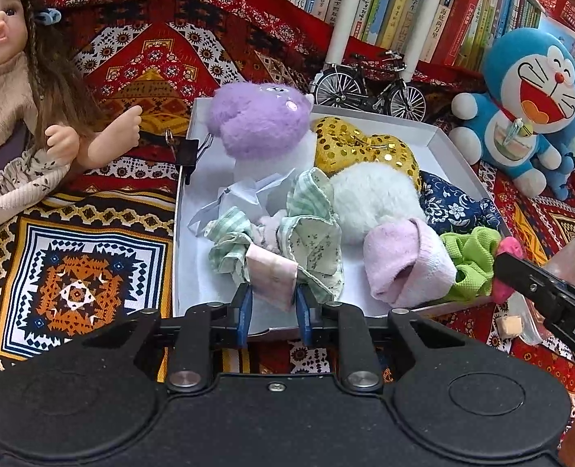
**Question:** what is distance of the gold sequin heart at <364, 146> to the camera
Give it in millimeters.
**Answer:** About 266 mm.

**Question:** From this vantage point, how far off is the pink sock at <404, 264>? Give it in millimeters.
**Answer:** It's roughly 169 mm from the lens.

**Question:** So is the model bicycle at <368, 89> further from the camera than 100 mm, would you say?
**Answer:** yes

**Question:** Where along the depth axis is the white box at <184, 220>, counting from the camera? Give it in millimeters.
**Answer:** The camera is 192 mm from the white box at <184, 220>.

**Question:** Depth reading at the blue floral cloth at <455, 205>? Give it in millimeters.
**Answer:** The blue floral cloth at <455, 205> sits about 249 mm away.

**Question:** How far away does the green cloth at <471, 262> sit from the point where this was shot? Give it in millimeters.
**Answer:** 181 mm.

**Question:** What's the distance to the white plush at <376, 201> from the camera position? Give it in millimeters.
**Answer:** 214 mm, roughly.

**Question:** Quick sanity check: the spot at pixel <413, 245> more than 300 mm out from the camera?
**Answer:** no

